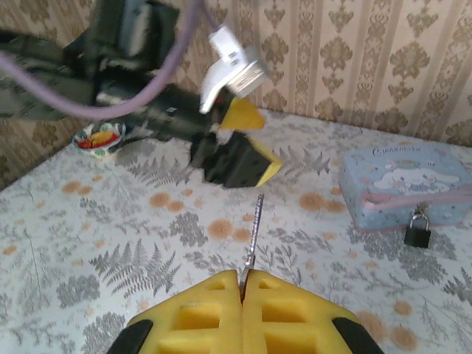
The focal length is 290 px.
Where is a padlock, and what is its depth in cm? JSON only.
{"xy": [417, 237], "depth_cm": 43.1}
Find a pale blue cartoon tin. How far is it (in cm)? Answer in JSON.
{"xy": [384, 181], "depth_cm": 44.6}
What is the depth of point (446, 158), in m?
0.467
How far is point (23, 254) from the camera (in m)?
0.501
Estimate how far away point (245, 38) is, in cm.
69.0
